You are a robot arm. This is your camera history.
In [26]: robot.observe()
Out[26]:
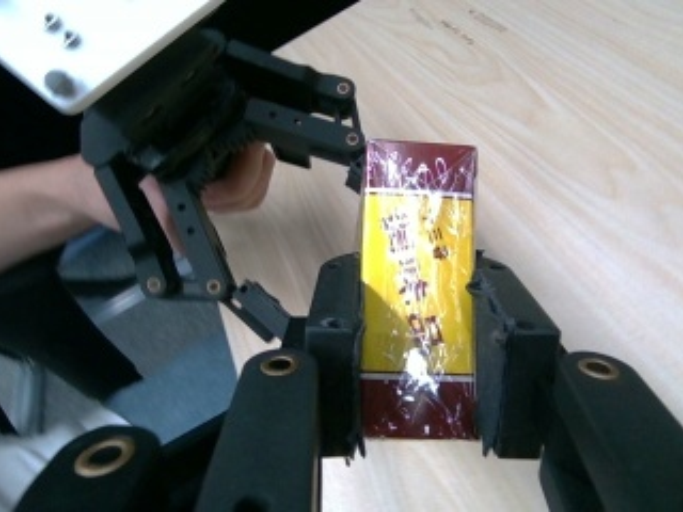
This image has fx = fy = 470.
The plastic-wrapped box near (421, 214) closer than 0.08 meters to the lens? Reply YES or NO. NO
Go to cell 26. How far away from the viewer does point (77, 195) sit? around 0.261 meters
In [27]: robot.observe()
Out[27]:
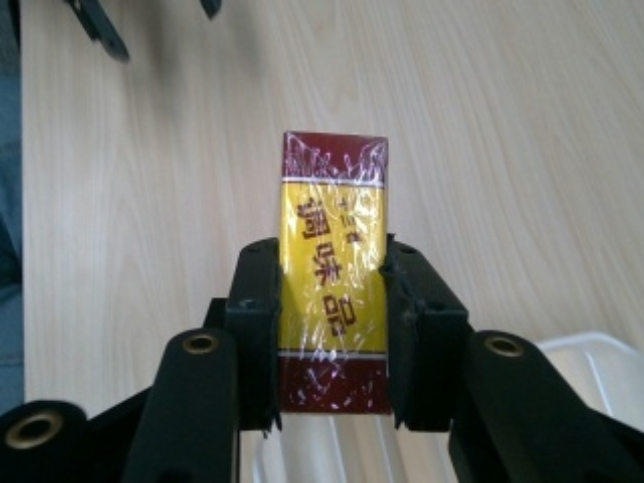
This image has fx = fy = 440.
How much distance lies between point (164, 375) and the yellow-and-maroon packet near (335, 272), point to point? around 0.044 meters
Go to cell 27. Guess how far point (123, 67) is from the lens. around 0.336 meters
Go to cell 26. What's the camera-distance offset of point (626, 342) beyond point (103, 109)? around 0.039 meters
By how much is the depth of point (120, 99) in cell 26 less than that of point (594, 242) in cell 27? 0.189 meters
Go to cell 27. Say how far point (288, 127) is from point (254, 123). around 0.027 meters
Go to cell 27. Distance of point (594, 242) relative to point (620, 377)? around 0.110 meters
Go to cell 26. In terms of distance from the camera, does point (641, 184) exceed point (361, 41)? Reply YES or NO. NO
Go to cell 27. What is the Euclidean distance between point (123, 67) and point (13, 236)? around 0.215 meters
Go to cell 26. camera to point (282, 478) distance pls around 0.051 meters
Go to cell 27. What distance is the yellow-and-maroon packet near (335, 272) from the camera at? around 0.096 meters
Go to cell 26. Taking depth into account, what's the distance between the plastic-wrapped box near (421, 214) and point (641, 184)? around 0.211 meters
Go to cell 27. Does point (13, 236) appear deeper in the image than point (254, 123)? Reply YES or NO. YES
